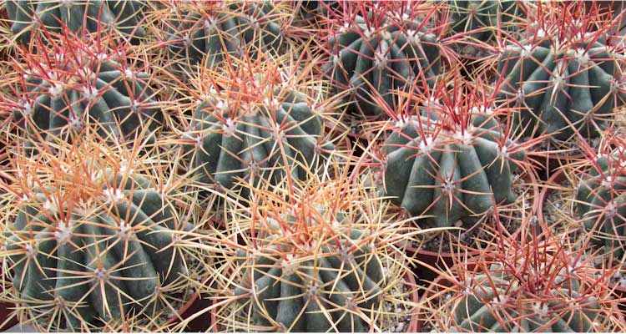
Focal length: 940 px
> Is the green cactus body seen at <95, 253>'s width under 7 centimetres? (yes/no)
no
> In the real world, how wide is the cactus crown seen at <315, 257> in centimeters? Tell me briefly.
roughly 9.5 centimetres
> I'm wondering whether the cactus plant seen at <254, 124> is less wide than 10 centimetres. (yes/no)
yes
